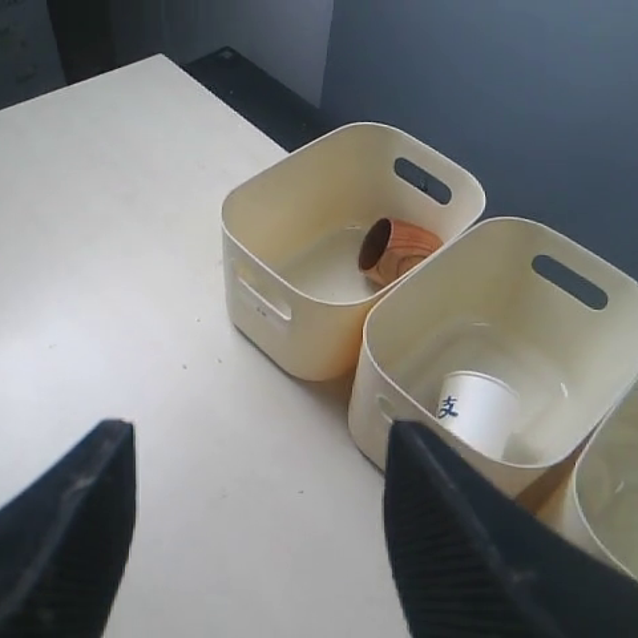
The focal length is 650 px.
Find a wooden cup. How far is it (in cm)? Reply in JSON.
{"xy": [395, 245], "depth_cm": 67.2}
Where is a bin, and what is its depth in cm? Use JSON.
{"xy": [298, 219], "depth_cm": 72.3}
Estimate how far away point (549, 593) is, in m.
0.068
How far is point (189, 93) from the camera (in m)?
0.980
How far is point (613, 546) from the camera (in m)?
0.567
